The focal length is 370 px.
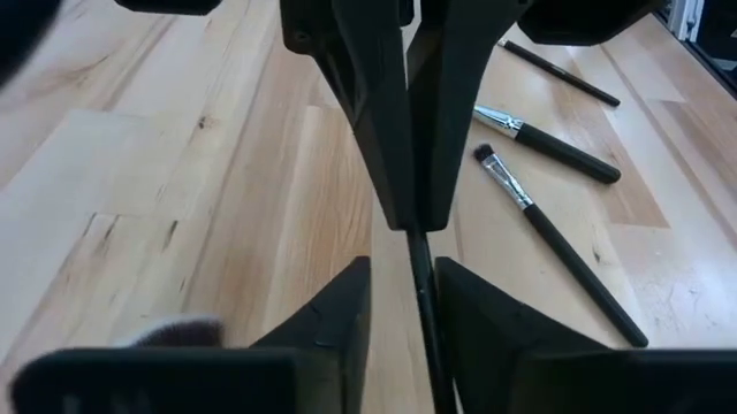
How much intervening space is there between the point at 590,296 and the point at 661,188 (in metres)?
0.114

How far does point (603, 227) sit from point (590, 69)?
7.20 inches

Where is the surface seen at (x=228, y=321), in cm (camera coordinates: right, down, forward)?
(-5.8, 4.5, 15.1)

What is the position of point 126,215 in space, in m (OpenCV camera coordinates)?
(-0.115, 0.002, 0.175)

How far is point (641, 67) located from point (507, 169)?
0.741 feet

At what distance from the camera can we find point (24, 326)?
0.140 m

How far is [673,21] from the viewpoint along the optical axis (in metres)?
0.396

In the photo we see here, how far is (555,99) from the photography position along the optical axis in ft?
0.934

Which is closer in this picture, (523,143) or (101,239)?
(101,239)

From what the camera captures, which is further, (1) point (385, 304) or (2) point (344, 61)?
(1) point (385, 304)

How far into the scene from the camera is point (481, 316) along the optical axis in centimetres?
7.1

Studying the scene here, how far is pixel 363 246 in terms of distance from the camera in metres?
0.181

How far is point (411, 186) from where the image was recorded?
99 millimetres

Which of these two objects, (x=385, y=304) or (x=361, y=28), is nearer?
(x=361, y=28)

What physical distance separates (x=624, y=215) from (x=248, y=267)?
0.212 meters

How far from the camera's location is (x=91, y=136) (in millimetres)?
202

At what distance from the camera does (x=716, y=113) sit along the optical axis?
1.000ft

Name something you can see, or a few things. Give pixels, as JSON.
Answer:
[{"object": "thin black makeup brush", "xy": [422, 301]}]
